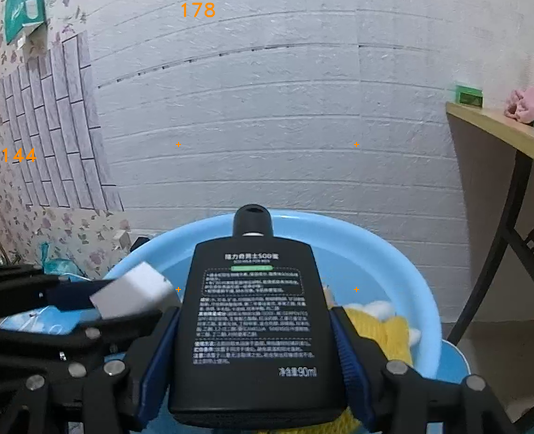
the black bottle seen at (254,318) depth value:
10 centimeters.
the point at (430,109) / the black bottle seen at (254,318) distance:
61 centimeters.
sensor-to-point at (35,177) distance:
88 centimeters.
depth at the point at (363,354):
8 centimeters.
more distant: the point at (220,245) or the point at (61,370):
The point at (220,245).
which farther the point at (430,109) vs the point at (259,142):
The point at (259,142).
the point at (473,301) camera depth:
58 centimeters.
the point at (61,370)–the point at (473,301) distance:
81 centimeters.
